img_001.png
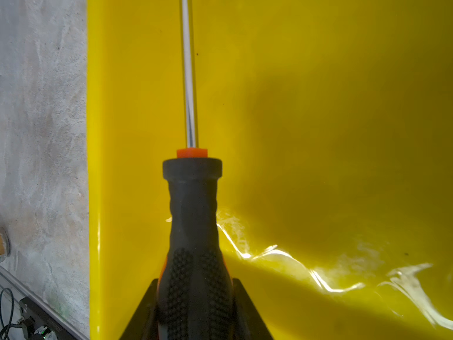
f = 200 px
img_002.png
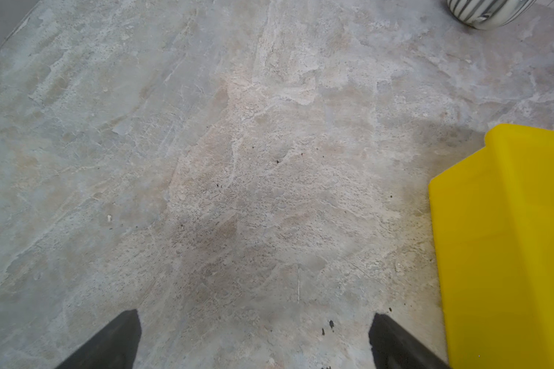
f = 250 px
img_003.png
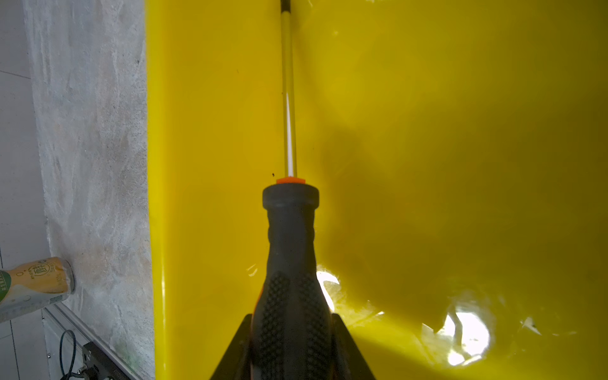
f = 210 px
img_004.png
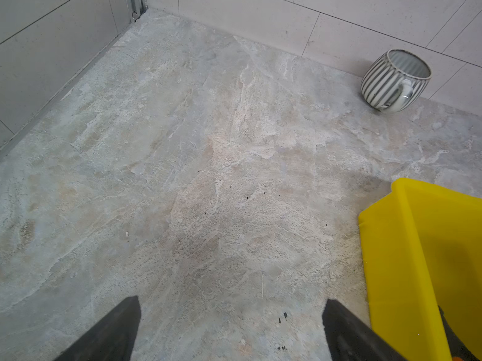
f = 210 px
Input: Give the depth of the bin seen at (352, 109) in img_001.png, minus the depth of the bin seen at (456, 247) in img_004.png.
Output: -17.8 cm
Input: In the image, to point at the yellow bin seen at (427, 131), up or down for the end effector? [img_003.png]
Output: up
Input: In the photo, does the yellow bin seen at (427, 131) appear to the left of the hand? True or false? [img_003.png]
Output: false
